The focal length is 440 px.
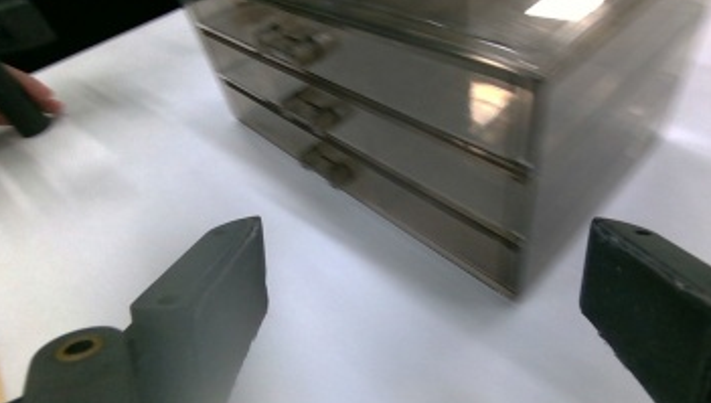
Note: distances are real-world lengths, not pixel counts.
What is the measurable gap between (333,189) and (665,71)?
169 millimetres

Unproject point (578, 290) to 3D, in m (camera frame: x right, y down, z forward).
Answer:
(0.093, 0.037, 0.176)

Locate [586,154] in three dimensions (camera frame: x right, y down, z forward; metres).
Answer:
(0.085, -0.017, 0.156)

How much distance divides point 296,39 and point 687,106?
21.5cm

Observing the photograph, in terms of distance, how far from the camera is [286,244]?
0.230 meters

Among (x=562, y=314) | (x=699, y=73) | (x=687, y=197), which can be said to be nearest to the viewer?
(x=562, y=314)

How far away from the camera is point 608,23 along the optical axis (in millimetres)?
127

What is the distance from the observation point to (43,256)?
26.5 cm

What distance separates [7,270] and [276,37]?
210 millimetres

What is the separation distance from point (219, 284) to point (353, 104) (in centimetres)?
12.2

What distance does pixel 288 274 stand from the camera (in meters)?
0.216

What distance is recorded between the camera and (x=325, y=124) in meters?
0.214

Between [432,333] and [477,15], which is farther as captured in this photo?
[432,333]

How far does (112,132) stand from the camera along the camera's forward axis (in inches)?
13.82

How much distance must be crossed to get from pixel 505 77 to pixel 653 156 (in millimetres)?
149

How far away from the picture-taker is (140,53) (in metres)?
0.448

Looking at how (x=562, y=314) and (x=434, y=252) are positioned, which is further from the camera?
(x=434, y=252)

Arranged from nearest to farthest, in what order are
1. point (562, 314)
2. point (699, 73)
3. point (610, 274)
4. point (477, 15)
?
1. point (610, 274)
2. point (477, 15)
3. point (562, 314)
4. point (699, 73)

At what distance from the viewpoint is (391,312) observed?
7.41 inches

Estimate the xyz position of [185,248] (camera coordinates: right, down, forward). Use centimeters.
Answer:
(-9.2, 2.5, 24.4)

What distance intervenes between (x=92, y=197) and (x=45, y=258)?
0.048 m

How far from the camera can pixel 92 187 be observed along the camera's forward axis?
30.4 centimetres

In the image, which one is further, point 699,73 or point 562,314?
point 699,73
